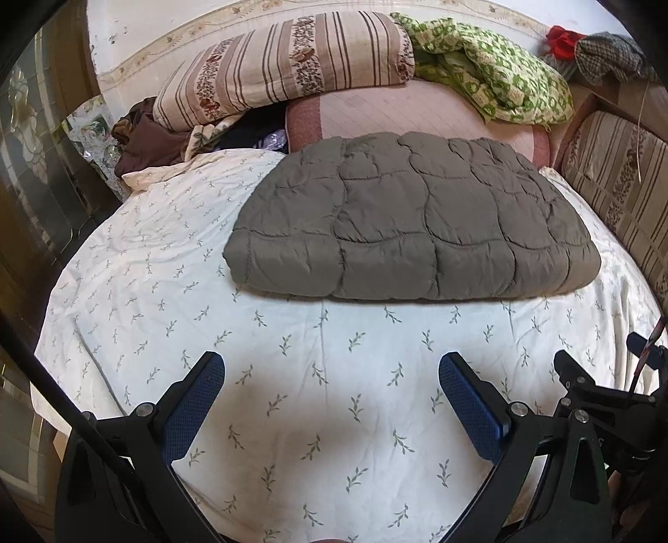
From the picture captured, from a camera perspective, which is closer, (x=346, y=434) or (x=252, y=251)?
(x=346, y=434)

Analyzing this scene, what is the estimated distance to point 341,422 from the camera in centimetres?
20.2

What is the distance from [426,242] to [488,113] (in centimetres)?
55.2

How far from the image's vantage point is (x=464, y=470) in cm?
15.5

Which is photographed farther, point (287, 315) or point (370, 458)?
point (287, 315)

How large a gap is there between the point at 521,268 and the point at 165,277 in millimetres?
483

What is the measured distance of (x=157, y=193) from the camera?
539 mm

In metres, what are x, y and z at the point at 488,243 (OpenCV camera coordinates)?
(0.164, -0.038, 0.234)

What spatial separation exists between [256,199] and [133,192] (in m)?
0.61

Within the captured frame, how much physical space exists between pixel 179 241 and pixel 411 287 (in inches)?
15.52

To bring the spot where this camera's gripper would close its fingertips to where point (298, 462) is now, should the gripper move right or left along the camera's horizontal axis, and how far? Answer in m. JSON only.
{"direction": "left", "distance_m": 0.029}

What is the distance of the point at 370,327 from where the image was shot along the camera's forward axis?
272mm

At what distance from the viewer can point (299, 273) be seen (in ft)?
0.83

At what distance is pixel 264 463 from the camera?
0.18 metres

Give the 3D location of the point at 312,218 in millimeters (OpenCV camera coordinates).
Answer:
(-20, -61, 254)

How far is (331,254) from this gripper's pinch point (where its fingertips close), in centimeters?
12.4

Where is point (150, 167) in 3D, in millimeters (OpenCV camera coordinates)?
(-507, -312, 535)

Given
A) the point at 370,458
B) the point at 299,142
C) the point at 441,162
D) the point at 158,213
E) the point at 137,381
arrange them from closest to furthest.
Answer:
the point at 370,458
the point at 137,381
the point at 441,162
the point at 158,213
the point at 299,142

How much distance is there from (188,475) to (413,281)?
0.30m

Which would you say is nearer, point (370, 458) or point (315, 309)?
point (370, 458)

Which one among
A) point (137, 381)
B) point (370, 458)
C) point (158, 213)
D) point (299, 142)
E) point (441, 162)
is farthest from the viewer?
point (299, 142)

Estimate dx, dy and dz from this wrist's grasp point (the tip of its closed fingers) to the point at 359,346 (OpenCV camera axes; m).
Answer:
(0.027, 0.033, 0.126)

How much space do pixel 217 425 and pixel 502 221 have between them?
0.37 meters

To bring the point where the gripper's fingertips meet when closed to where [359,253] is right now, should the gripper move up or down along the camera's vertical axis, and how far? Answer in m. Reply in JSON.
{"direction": "up", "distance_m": 0.059}

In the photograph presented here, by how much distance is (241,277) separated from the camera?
0.874 ft

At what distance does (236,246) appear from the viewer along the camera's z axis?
24.8 cm

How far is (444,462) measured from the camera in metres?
0.17
